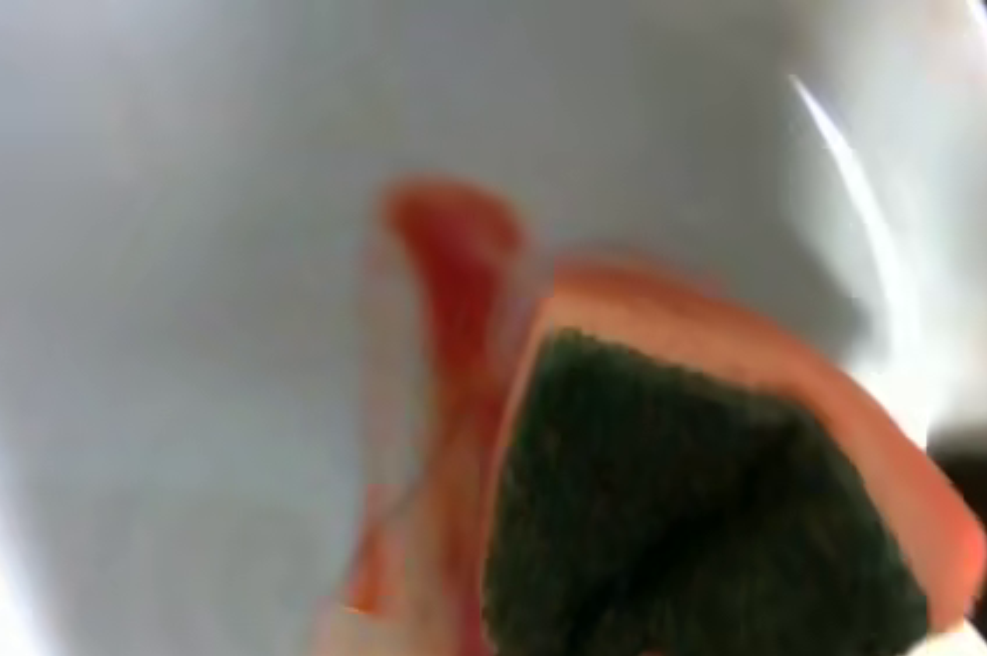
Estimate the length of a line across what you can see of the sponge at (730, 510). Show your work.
Real size ≈ 4.4 cm
Edge pixels: (492, 521), (871, 504)
Size in pixels = √((871 − 492)² + (521 − 504)²) = 379 px
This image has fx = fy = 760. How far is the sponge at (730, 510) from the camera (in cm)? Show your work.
Depth = focal length × real size / size in pixels = 760 × 4.4 / 379 = 8.8 cm
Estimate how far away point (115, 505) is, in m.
0.085
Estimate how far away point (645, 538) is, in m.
0.088
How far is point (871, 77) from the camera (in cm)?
9.3
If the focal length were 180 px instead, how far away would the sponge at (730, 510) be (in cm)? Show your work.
Depth = focal length × real size / size in pixels = 180 × 4.4 / 379 = 2.1 cm
